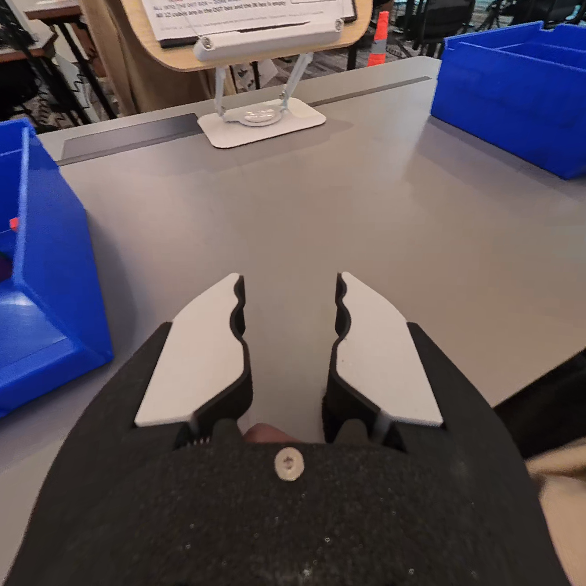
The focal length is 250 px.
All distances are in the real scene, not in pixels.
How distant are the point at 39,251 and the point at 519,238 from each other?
425 millimetres

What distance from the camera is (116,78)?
1.208m

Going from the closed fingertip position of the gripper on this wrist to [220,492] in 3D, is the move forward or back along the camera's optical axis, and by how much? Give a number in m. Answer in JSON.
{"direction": "back", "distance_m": 0.098}

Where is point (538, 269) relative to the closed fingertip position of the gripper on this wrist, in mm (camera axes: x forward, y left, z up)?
(98, -242, 14)

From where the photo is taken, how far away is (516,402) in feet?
0.955

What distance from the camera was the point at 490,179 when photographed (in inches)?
13.20

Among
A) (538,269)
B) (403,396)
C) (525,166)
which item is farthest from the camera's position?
(525,166)

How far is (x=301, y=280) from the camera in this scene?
0.814ft

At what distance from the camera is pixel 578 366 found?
0.976ft

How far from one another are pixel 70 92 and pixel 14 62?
0.938ft

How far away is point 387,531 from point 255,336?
180 mm

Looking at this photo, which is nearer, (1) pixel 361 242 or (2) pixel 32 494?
(2) pixel 32 494

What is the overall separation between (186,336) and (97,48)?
5.800 feet

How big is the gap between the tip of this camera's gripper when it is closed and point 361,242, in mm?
162

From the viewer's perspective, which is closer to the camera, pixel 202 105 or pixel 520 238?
pixel 520 238

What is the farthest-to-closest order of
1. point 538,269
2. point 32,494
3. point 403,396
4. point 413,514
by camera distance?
point 538,269, point 32,494, point 403,396, point 413,514

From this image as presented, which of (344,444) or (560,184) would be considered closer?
(344,444)

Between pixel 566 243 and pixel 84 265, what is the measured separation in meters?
0.489

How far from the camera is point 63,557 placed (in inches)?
1.51

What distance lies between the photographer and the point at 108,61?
1.169m

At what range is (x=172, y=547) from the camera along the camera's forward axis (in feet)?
0.128

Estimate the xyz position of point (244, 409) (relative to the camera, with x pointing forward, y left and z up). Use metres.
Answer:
(0.076, 0.015, -0.036)

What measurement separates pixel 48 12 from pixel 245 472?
2469 mm

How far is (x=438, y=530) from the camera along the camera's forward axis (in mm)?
41

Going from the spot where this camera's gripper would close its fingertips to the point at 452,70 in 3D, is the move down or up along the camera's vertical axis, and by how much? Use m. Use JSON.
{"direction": "up", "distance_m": 0.351}

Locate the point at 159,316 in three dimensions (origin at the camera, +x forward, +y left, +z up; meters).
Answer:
(0.231, 0.125, -0.022)

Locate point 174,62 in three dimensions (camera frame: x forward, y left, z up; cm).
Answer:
(31.5, 15.2, 29.6)
